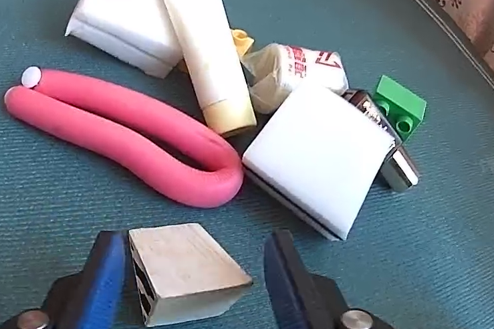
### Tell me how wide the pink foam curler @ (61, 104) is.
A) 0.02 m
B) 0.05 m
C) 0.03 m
C

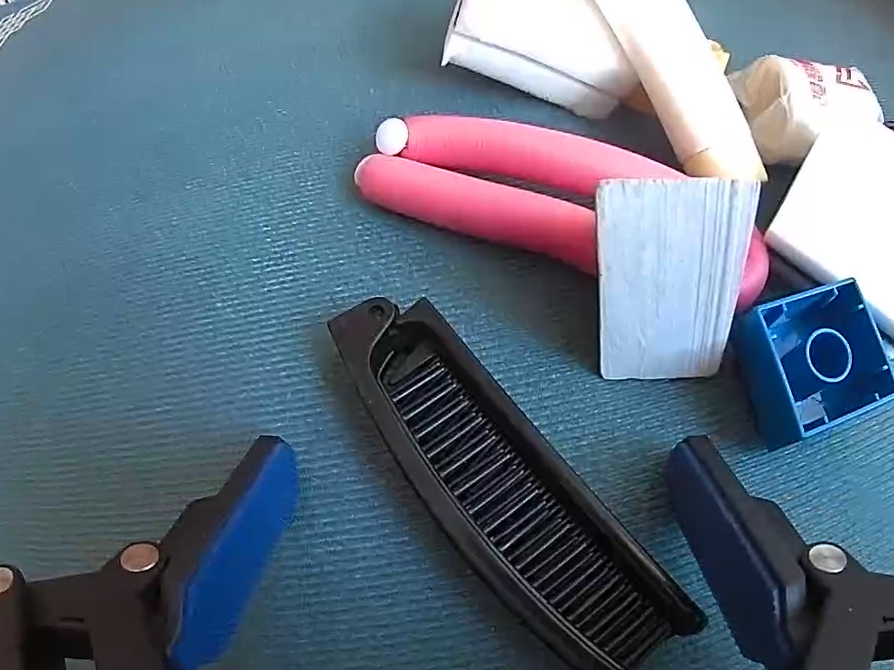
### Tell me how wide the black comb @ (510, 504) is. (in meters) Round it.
0.03 m.

